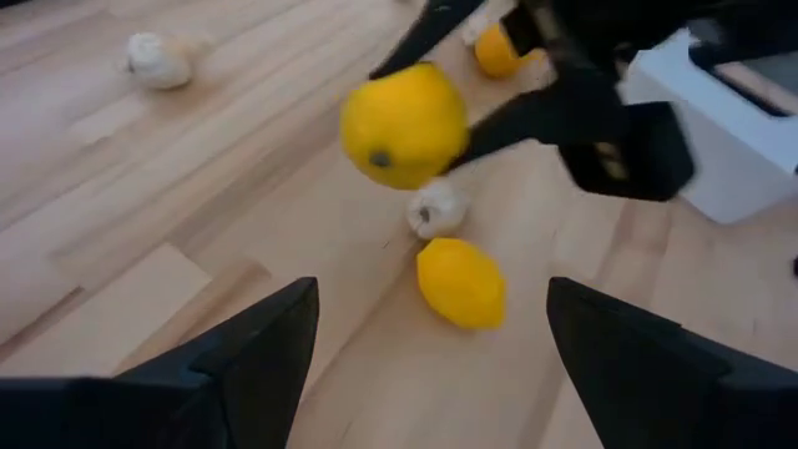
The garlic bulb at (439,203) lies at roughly 11.3 in from the camera.
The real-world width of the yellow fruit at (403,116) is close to 1.8 in.
